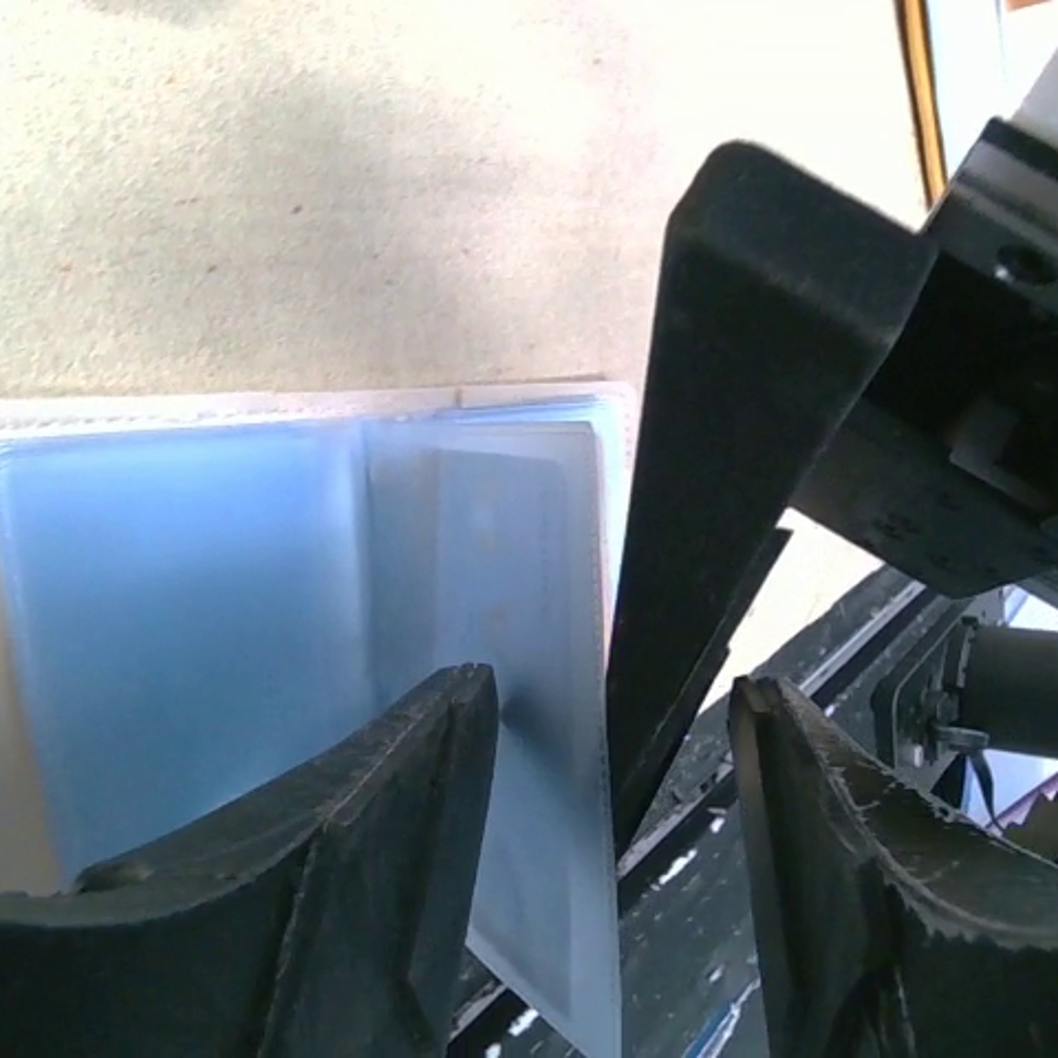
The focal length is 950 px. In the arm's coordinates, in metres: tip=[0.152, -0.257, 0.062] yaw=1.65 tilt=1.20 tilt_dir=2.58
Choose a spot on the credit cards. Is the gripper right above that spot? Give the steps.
Credit cards: pixel (488, 574)
Spot straight below the gripper: (613, 692)
Gap right in the picture ≈ -0.007 m
Gap up in the picture ≈ 0.018 m
Picture right, in the arm's axes = (cos(yaw), sin(yaw)) = (cos(1.65), sin(1.65)) = (-0.079, 0.997)
Picture up, in the arm's axes = (-sin(yaw), cos(yaw)) = (-0.997, -0.079)
Move = gap right × picture right + gap up × picture up = -0.007 × (-0.079, 0.997) + 0.018 × (-0.997, -0.079) = (-0.017, -0.008) m
Target = tip + move = (0.152, -0.257) + (-0.017, -0.008) = (0.135, -0.265) m
Distance to move = √((-0.017)² + (-0.008)²) = 0.019 m
Lined up (within 0.02 m)? 0.019 < 0.02, so yes
